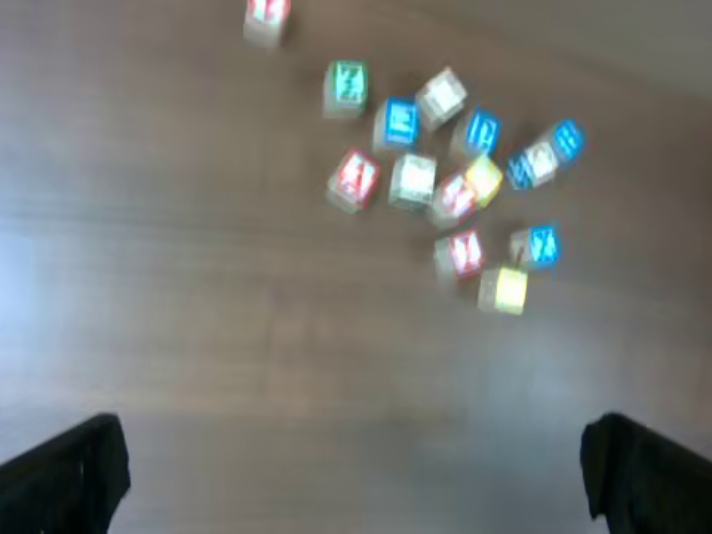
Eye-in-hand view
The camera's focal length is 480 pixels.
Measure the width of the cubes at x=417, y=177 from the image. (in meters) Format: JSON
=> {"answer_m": 0.036}
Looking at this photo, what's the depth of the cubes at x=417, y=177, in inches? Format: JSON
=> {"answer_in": 16.2}
